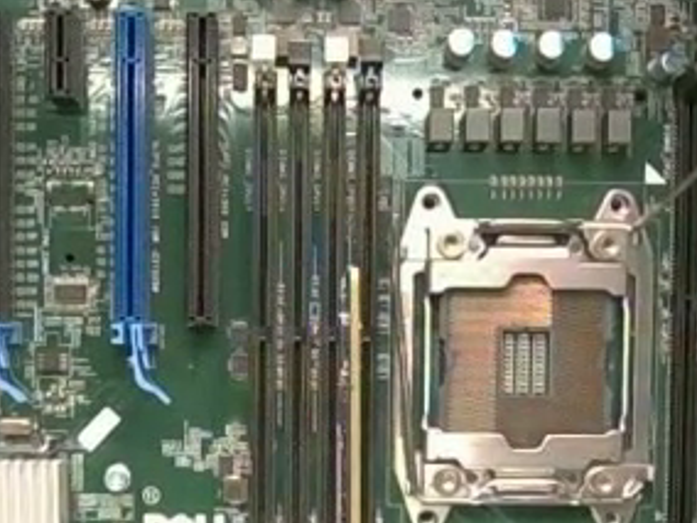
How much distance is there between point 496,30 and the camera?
0.984 feet

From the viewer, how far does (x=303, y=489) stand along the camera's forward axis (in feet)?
0.923

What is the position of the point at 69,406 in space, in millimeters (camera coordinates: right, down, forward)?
(-83, 43, 283)

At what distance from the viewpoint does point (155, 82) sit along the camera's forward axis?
0.963ft

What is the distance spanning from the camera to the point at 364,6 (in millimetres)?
299

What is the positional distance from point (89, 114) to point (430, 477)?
148 mm

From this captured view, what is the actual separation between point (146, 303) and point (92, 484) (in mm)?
57

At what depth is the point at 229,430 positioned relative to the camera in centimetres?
28.5

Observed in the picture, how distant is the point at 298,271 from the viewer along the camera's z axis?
0.946 ft

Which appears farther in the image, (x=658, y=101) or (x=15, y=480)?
(x=658, y=101)

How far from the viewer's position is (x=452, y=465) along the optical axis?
283 mm

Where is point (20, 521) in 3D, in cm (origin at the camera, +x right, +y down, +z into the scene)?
(-9.6, 7.6, 27.3)

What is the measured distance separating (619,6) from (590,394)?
0.116 metres

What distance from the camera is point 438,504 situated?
28.3 cm

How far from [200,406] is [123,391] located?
0.076 ft

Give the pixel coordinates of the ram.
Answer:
(359, 477)

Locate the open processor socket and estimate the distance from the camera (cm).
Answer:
[531,362], 28.9 cm
